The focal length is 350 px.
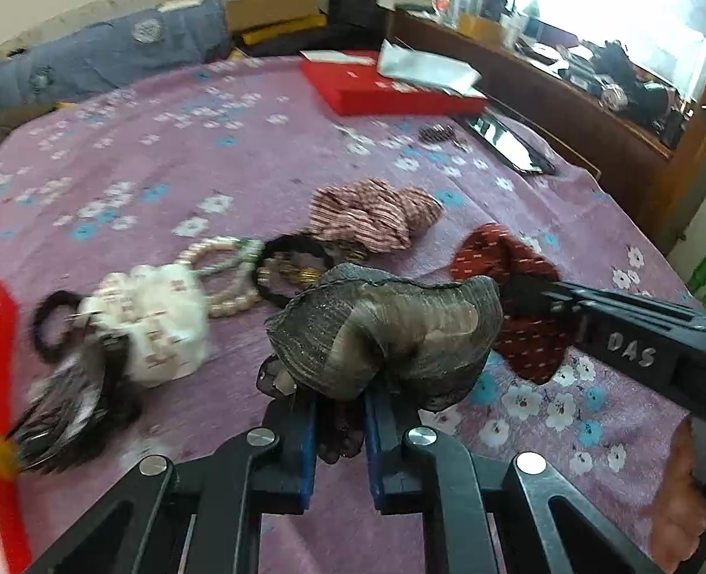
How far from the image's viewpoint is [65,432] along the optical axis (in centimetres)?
11.9

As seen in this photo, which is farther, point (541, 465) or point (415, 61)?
point (415, 61)

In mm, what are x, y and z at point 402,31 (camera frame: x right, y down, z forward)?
(181, -896, 1000)

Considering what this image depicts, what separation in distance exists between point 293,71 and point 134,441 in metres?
0.61

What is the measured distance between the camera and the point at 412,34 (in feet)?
2.98

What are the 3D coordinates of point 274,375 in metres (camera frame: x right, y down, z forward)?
(-0.024, 0.027, 0.103)

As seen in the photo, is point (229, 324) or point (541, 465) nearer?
point (541, 465)

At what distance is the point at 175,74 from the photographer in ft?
1.55

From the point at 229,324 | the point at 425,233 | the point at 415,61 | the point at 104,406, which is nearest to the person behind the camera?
the point at 104,406

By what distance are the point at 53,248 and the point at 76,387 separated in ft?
0.60

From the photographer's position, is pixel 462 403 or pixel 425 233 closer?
pixel 462 403

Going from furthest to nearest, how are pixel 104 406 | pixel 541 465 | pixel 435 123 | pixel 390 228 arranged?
pixel 435 123 > pixel 390 228 > pixel 104 406 > pixel 541 465

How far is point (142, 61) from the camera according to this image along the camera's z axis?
1.07 m

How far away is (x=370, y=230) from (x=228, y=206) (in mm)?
129

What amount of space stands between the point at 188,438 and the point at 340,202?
0.583 ft

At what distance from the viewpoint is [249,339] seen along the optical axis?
200 mm

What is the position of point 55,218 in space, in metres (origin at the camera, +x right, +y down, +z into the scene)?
(-0.293, -0.066, 0.251)

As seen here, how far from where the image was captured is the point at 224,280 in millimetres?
229

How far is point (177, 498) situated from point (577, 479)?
0.682 ft

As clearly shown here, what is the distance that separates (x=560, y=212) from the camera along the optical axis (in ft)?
1.08

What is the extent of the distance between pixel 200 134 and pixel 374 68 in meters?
0.29

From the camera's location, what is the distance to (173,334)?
15.5 cm

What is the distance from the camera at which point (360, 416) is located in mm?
100
